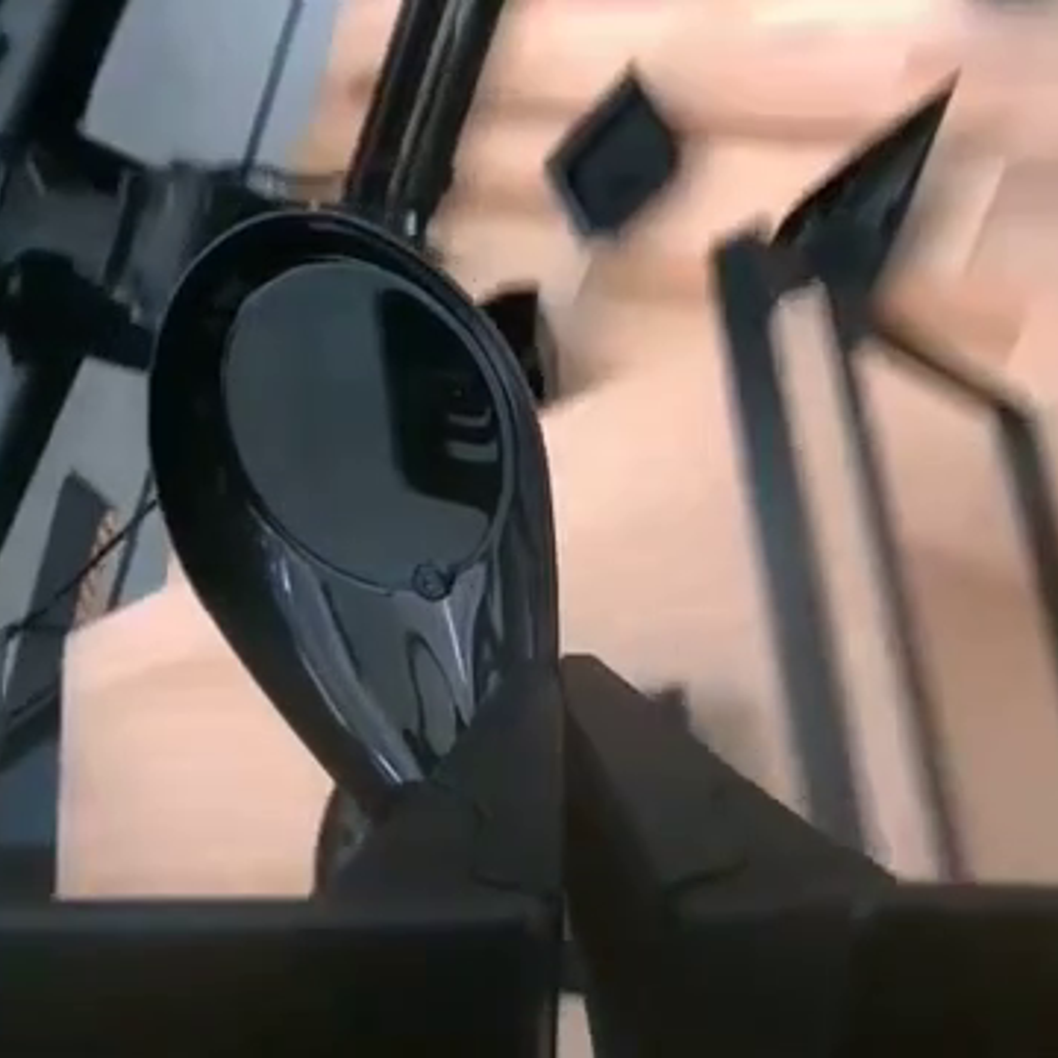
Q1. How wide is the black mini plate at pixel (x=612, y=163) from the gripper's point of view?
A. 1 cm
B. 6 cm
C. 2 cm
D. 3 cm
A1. B

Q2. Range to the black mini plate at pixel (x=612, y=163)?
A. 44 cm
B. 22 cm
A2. A

